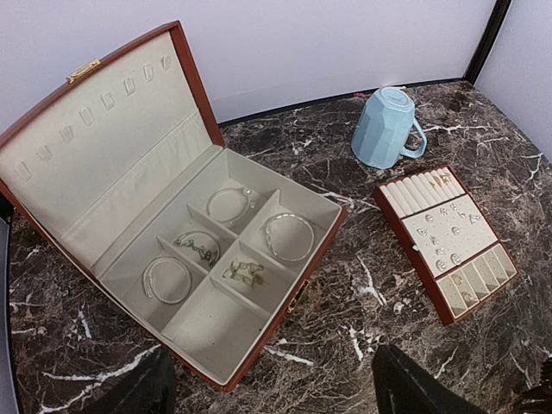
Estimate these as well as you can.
Moving the box at (186, 230) over to the blue mug requires a horizontal shift in the frame to the right.
Looking at the image, the box at (186, 230) is positioned relative to the blue mug in this vertical direction: down.
